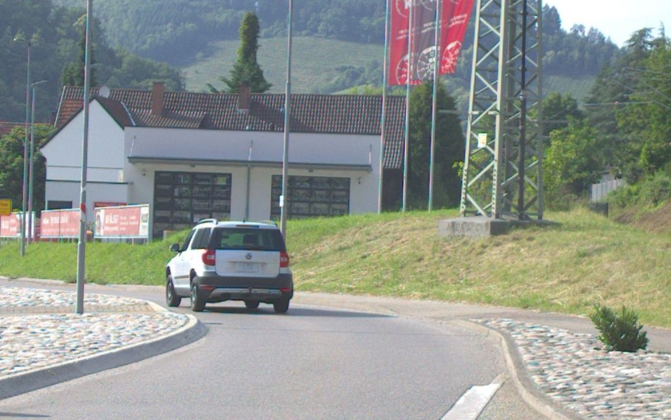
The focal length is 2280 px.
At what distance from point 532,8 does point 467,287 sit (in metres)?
7.75

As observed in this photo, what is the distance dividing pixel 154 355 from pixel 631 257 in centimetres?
1795

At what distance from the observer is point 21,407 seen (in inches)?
720

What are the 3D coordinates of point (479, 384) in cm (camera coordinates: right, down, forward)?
(138, 165, 2177)

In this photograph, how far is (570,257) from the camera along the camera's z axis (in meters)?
44.4

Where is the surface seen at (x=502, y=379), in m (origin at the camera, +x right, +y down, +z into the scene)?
(1.65, 1.67, 22.65)

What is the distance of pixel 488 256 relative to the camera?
48.1 metres

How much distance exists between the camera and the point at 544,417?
18.1 meters

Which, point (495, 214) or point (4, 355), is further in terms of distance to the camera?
point (495, 214)

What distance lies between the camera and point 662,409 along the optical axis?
17612mm

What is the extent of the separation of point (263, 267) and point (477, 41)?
23150mm

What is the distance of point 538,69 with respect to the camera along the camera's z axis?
51.0 m

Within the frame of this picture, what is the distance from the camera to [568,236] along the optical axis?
47353mm

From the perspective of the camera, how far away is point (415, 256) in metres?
50.4

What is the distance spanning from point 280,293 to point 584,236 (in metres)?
8.62

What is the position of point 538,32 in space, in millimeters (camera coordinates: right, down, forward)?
(4516, -3919, 51024)

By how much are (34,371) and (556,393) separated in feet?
15.9

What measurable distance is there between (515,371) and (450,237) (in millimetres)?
27255

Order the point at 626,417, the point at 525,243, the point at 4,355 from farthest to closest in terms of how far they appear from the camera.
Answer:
the point at 525,243, the point at 4,355, the point at 626,417

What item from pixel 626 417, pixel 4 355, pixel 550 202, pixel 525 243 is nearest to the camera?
pixel 626 417

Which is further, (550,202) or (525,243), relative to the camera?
(550,202)

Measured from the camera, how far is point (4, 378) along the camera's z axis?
19652mm
